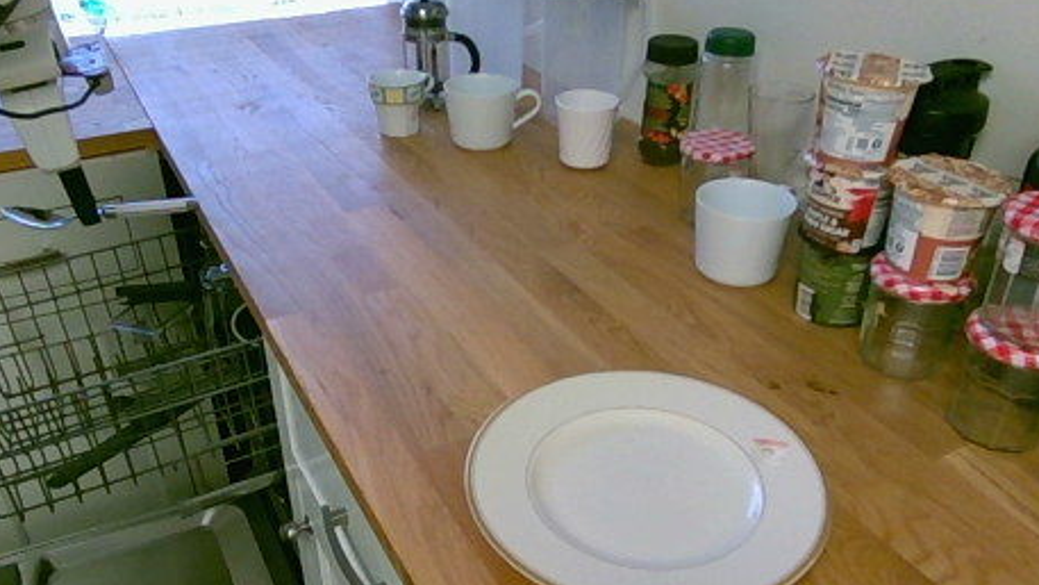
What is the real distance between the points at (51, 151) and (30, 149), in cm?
1.6
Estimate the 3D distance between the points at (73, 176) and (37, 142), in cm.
10.9
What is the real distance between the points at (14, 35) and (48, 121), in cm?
8.3
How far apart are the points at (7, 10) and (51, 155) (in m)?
0.131
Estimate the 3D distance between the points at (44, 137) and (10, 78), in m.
0.055
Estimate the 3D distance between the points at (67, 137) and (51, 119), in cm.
2.0
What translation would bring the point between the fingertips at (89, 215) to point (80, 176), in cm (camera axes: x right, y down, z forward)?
1.1, -3.4, -4.2
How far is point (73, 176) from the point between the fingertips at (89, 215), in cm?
5.7
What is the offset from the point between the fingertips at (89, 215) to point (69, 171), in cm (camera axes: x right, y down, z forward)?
0.3, -3.7, -5.1
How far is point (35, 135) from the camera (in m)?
0.787
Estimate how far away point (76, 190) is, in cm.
90.9
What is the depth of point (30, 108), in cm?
77.8
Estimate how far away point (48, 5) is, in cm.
81.1
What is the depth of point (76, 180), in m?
0.902
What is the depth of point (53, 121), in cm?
78.9
